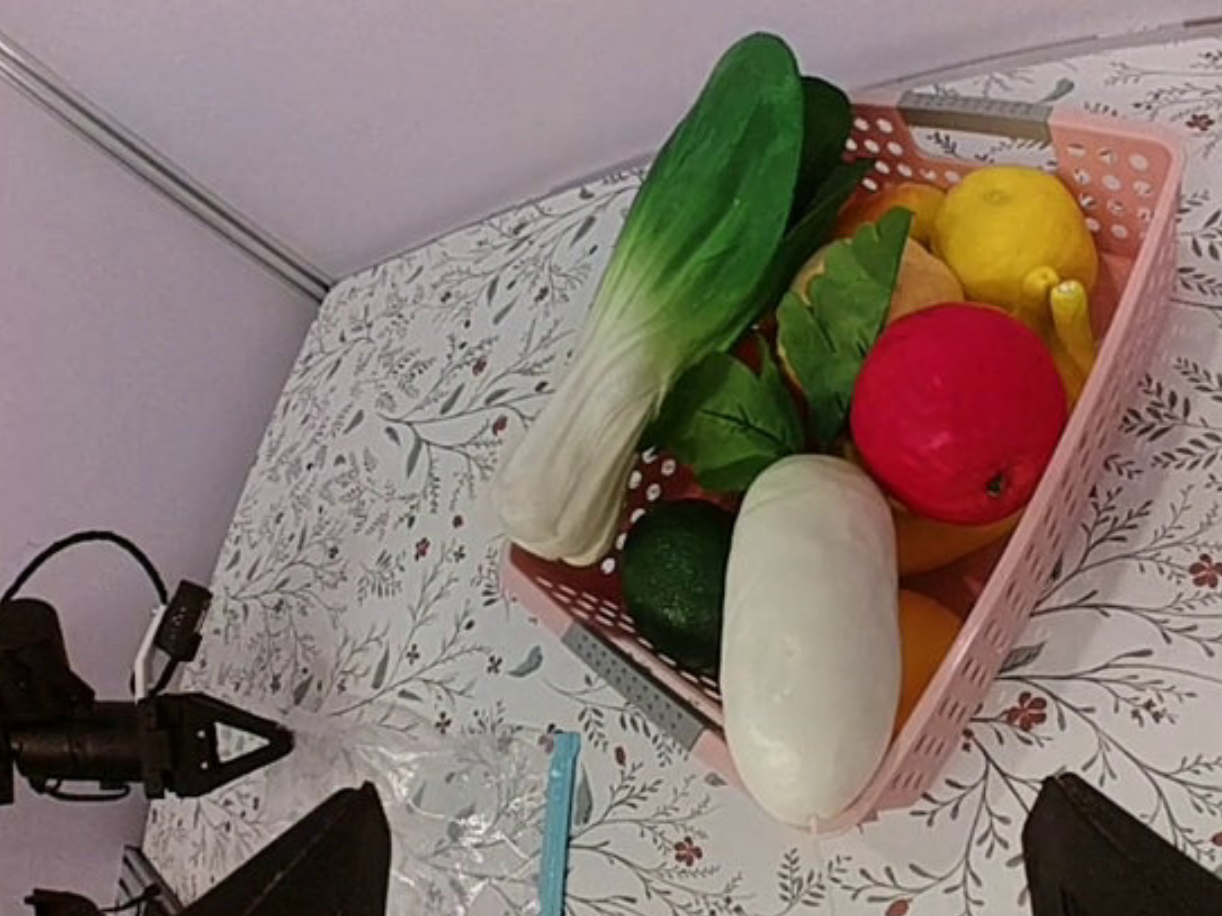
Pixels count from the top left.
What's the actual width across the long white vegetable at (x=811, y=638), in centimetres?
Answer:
Approx. 5.5 cm
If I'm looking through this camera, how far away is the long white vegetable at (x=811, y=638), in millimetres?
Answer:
Approx. 211 mm
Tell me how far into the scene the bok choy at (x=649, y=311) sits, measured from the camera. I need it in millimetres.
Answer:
Approx. 296 mm
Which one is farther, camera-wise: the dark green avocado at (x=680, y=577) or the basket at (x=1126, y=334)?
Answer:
The dark green avocado
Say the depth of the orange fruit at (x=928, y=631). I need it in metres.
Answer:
Approx. 0.245 m
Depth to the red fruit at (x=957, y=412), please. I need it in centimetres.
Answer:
Approx. 23.0 cm
